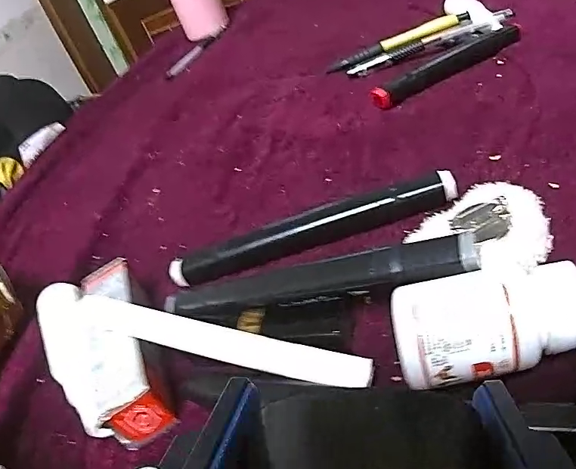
<question>Assess if the spot at pixel x=134, y=57 is at a larger distance from the camera than the spot at pixel x=491, y=275. Yes or no?</question>
<answer>yes</answer>
<question>Between the spot at pixel x=215, y=122 and the spot at pixel x=524, y=205, which is nearer the lens?</question>
<answer>spot at pixel x=524, y=205</answer>
<question>Which sits in front relative to the camera, the spot at pixel x=187, y=427 or the spot at pixel x=21, y=420?</question>
<answer>spot at pixel x=187, y=427</answer>
<question>From the camera, how far is the spot at pixel x=330, y=35, in cm?</question>
<answer>44.7</answer>
